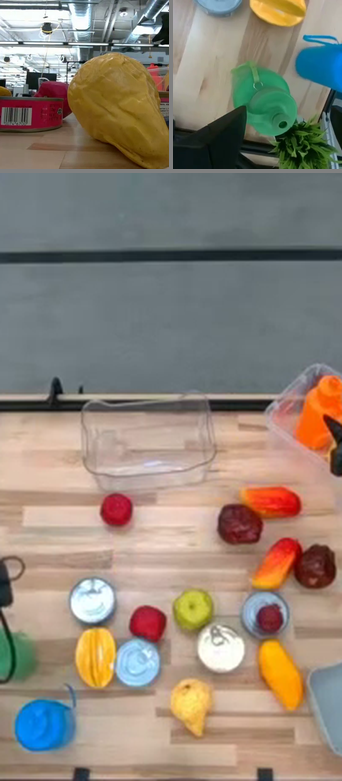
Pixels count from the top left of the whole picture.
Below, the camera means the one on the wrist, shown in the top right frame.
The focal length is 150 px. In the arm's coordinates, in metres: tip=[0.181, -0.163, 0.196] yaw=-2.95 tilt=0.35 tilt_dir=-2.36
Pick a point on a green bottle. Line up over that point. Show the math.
Green bottle: at (265, 105)
Where the gripper would land: (279, 103)
Offset right in the picture ≈ -0.013 m
Offset up in the picture ≈ -0.003 m
Picture right, in the arm's axes = (cos(yaw), sin(yaw)) = (cos(-2.95), sin(-2.95)) = (-0.982, -0.190)
Picture up, in the arm's axes = (-sin(yaw), cos(yaw)) = (0.190, -0.982)
Move = offset right × picture right + offset up × picture up = -0.013 × (-0.982, -0.190) + (-0.003) × (0.190, -0.982) = (0.012, 0.005) m
New position = tip + move = (0.181, -0.163) + (0.012, 0.005) = (0.193, -0.158) m
Distance to move = √(0.012² + 0.005²) = 0.013 m
Already lined up (within 0.02 m)? 0.013 < 0.02, so yes
